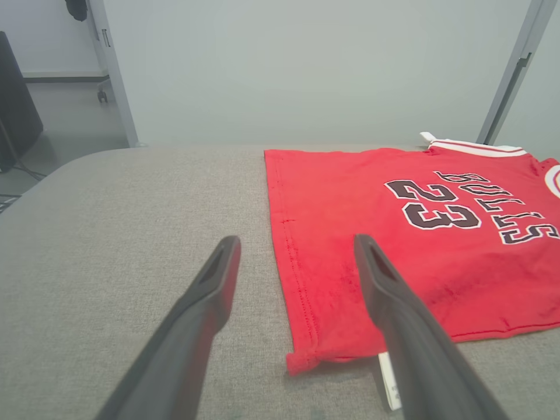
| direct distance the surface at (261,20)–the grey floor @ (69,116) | 1808 mm. |
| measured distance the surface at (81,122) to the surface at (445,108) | 1969 mm. |
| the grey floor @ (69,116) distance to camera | 1833 mm. |
